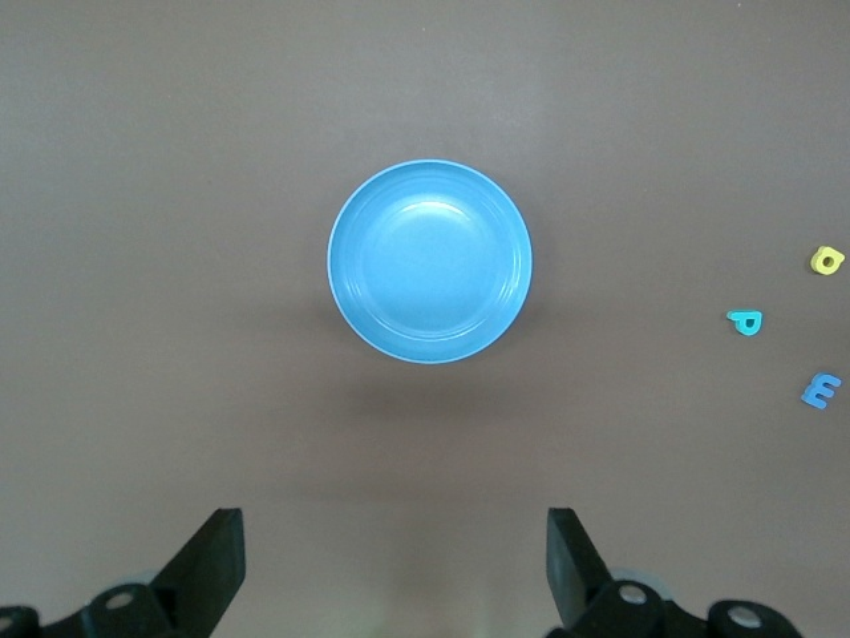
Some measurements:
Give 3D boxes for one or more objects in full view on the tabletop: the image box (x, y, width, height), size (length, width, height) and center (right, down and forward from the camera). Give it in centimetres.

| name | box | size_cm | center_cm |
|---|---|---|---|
| blue plate | [328, 160, 205, 204] | [19.3, 19.2, 2.1] | [0.5, -5.5, 51.2] |

